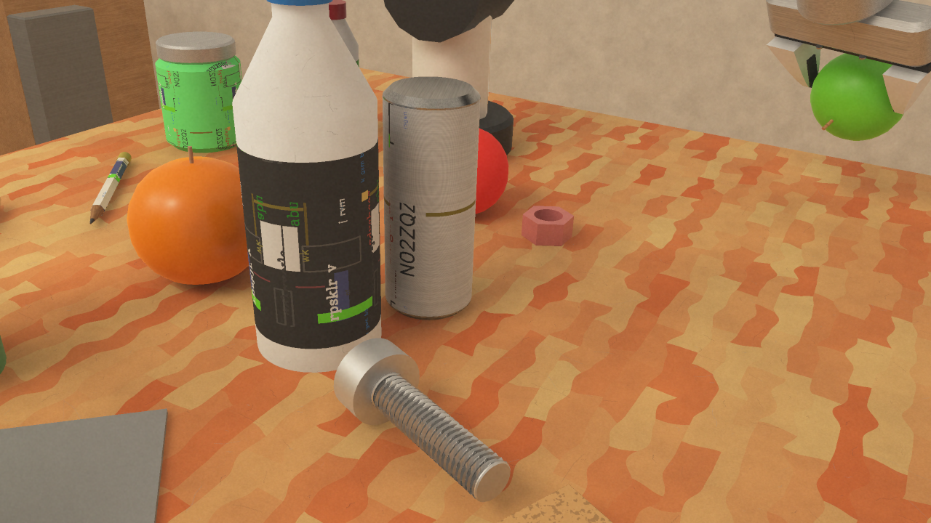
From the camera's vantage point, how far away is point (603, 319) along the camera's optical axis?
1.564ft

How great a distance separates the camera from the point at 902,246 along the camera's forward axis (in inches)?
22.93

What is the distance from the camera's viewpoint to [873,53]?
530mm

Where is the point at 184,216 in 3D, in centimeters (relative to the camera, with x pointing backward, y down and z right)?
(-45.1, -2.6, -16.0)

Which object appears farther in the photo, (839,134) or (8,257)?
(839,134)

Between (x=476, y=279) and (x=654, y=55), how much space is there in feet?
7.352

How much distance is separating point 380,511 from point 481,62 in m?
0.450

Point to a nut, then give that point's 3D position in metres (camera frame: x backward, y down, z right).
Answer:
(547, 226), at (-0.555, -0.025, 0.058)

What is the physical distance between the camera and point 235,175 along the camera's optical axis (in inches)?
18.75

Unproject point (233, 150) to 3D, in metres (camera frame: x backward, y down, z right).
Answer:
(-0.714, -0.100, -0.210)

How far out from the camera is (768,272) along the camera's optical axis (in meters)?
0.539

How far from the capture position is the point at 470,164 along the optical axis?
17.00 inches

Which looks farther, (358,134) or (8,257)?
(8,257)

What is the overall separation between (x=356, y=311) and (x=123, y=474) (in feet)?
0.435

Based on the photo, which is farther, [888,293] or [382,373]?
[888,293]

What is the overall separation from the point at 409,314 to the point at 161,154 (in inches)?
14.02

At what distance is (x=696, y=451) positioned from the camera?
37.3 centimetres

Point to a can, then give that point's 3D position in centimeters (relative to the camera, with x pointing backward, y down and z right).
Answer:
(430, 195), at (-42.7, -3.6, -1.9)

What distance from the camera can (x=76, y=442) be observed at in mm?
360
